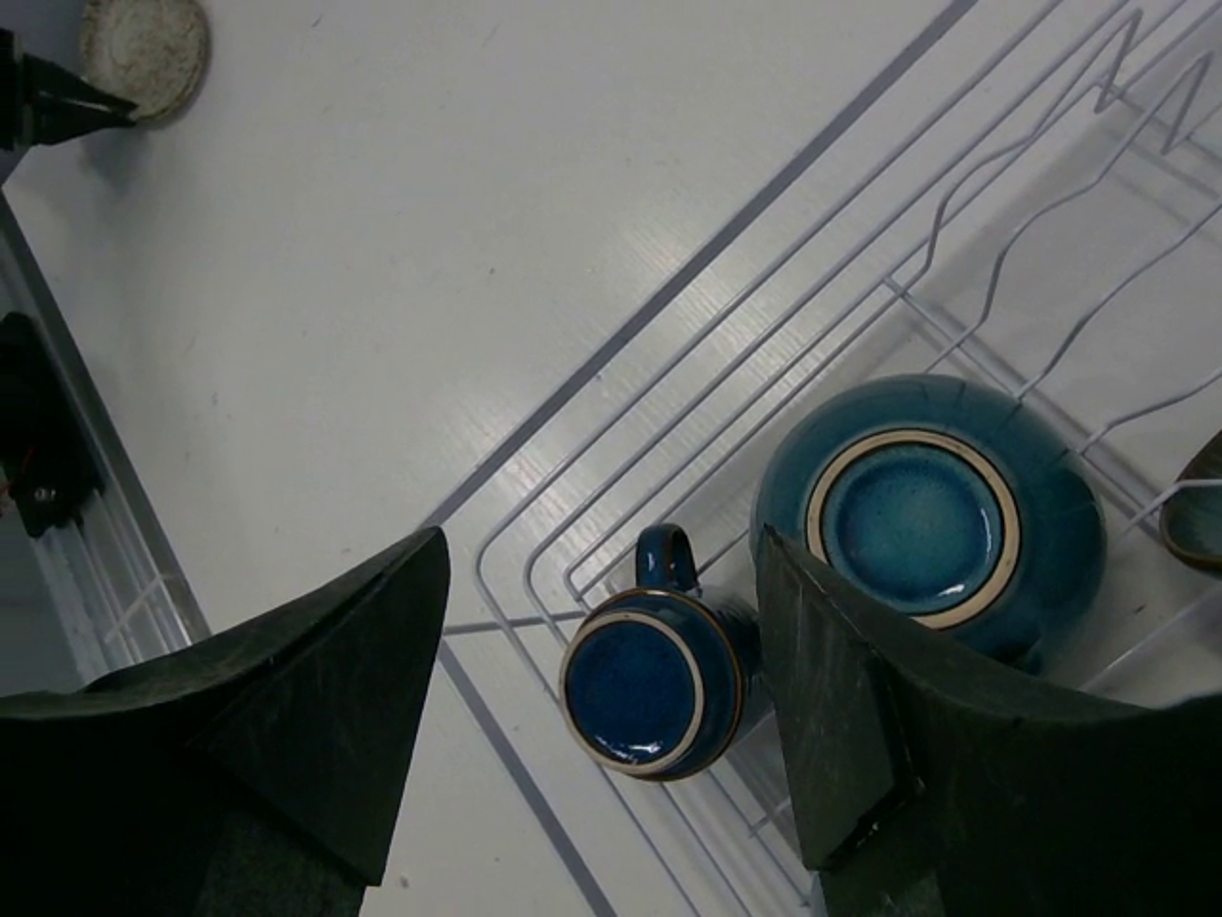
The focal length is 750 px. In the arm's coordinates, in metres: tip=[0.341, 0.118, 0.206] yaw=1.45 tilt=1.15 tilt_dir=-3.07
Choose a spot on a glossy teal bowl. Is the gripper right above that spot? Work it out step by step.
Glossy teal bowl: pixel (927, 486)
Going straight down, the gripper lands at: (797, 595)
Error right in the image ~ 0.058 m
Error up in the image ~ 0.026 m
Image right, in the arm's axes = (cos(yaw), sin(yaw)) = (cos(1.45), sin(1.45)) = (0.121, 0.993)
Image up, in the arm's axes = (-sin(yaw), cos(yaw)) = (-0.993, 0.121)
Move = error right * image right + error up * image up = 0.058 * (0.121, 0.993) + 0.026 * (-0.993, 0.121) = (-0.019, 0.061) m
New position = tip + move = (0.341, 0.118) + (-0.019, 0.061) = (0.322, 0.179) m
Length of the move = sqrt((-0.019)**2 + 0.061**2) = 0.064 m
Lined up (within 0.02 m)? 0.064 >= 0.02, so no
